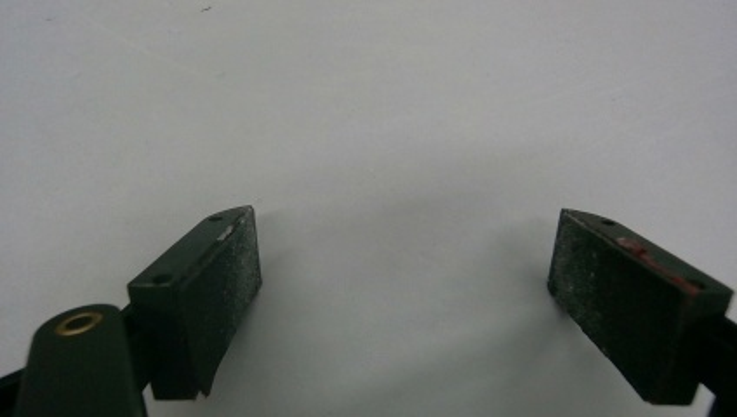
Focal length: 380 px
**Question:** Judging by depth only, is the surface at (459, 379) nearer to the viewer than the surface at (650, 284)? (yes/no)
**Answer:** No.

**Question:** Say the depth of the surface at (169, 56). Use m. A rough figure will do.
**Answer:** 0.15

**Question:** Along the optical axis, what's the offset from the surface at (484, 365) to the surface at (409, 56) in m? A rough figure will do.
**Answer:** 0.05

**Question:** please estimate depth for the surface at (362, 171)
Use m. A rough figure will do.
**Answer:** 0.12

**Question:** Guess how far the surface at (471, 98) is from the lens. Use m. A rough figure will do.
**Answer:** 0.14

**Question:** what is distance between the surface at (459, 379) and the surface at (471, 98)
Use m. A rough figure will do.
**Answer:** 0.09

